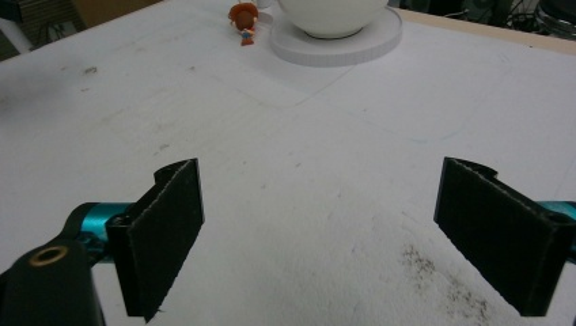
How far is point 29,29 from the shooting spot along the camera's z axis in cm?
194.6

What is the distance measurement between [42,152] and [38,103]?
0.379 feet

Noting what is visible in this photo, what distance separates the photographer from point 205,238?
0.194 meters

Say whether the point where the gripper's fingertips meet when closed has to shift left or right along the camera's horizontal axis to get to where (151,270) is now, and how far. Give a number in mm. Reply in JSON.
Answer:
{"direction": "left", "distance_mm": 41}

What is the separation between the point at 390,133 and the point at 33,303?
23.4cm

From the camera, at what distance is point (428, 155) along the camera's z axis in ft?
0.717

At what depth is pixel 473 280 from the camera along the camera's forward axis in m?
0.154

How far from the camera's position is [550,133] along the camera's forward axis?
0.716 feet

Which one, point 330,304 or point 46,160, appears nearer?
point 330,304

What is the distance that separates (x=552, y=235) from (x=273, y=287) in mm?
134

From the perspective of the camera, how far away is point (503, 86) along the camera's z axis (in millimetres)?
265

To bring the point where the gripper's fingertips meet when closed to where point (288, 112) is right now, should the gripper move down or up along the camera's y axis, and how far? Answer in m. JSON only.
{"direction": "up", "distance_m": 0.054}

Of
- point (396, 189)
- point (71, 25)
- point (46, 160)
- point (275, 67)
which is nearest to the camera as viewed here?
point (396, 189)

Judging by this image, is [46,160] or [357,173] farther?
[46,160]

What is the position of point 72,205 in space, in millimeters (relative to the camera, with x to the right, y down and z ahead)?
(-169, 34, 230)

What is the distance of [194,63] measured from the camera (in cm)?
37.9

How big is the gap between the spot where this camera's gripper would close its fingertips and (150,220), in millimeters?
60

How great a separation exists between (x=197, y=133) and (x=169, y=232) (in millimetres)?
208

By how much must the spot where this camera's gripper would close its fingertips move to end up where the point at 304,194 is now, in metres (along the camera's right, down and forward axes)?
(0.003, 0.016, 0.096)

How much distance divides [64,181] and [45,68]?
0.287 m

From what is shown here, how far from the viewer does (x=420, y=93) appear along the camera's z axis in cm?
27.3

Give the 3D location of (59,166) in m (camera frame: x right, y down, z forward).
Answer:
(-0.209, 0.004, 0.268)

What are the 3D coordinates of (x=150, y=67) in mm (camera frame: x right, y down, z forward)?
(-181, -126, 388)

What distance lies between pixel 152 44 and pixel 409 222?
1.442 ft

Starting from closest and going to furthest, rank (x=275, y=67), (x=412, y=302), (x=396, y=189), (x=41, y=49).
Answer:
(x=412, y=302), (x=396, y=189), (x=275, y=67), (x=41, y=49)

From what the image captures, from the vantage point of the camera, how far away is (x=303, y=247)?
18.0 cm
